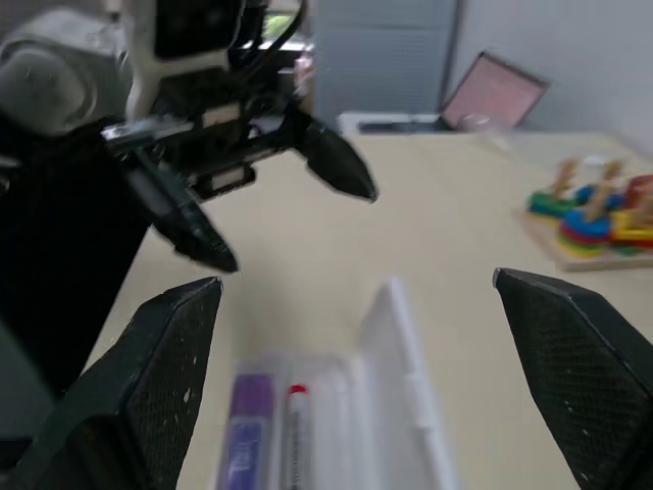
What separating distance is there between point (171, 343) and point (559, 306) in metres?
0.073

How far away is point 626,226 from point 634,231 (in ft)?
0.035

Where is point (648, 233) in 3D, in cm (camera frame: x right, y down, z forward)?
(36.8, -1.4, 44.3)

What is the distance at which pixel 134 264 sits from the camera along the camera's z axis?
432 mm

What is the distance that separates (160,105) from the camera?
185 mm

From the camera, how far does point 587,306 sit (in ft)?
0.234

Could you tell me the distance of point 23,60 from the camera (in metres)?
0.222

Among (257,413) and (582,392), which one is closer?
(582,392)

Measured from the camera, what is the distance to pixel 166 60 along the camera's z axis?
173 mm

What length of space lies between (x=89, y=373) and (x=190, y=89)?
0.152 metres

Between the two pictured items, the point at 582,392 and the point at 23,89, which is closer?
the point at 582,392

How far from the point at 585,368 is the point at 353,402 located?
0.267 meters

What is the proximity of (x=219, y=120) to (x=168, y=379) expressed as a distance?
0.148 metres

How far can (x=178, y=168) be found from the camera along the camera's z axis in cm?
19.2

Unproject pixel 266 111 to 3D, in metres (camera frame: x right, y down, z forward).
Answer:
(-0.028, -0.069, 0.206)

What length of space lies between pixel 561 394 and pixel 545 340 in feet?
0.035

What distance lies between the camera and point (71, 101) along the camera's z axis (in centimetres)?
23.6

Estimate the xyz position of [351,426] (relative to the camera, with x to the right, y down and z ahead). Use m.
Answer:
(0.023, 0.136, 0.300)

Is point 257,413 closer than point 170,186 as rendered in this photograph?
No

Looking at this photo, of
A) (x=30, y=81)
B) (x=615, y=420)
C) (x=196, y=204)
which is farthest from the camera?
(x=30, y=81)

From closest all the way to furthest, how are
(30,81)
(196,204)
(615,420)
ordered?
(615,420) → (196,204) → (30,81)

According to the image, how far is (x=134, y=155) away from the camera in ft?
0.562

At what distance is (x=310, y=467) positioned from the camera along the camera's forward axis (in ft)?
0.829
